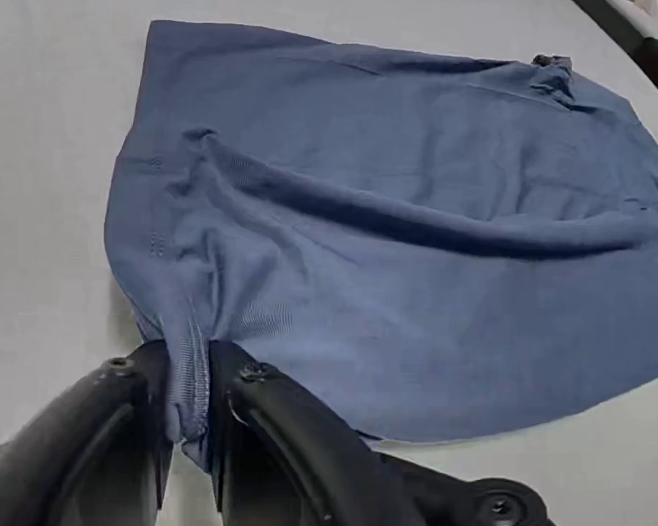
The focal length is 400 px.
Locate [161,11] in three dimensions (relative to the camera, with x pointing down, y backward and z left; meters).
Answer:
(-0.233, -0.298, 0.144)

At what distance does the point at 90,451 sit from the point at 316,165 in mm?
204

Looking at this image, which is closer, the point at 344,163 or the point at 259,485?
the point at 259,485

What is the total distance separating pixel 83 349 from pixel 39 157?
12.7 centimetres

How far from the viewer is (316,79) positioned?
0.914 feet

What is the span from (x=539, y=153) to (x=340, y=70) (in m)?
0.18

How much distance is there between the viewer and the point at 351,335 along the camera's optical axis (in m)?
0.19

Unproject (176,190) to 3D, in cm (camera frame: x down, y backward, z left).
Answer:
(-3.6, -19.2, 7.7)

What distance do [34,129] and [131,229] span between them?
12.2 centimetres

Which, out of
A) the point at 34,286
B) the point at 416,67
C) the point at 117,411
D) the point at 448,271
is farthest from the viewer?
the point at 416,67

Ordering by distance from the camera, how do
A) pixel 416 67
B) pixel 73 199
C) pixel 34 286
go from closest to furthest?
pixel 34 286 → pixel 73 199 → pixel 416 67

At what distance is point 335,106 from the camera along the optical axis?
26.9 centimetres

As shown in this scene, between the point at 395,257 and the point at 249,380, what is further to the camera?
the point at 395,257

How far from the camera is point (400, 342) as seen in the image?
197 mm

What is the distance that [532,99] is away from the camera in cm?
35.9

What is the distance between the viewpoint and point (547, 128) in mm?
336

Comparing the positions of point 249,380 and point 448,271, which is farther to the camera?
point 448,271

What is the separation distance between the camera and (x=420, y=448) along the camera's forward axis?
0.594 ft

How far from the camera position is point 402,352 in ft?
0.64

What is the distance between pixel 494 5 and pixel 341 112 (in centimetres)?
51.5

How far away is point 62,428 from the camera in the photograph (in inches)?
2.33

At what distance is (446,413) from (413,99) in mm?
224

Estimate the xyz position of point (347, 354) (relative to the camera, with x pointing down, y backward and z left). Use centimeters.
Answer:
(4.1, -18.5, -1.0)
